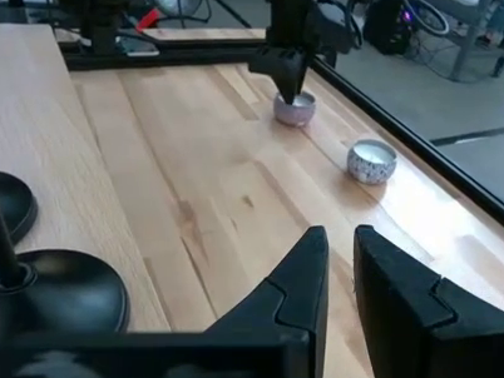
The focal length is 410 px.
grip width for the blue-patterned candle cup at pixel (371, 155):
6 cm.
the blue-patterned candle cup at pixel (371, 155) distance to camera:
52 cm.
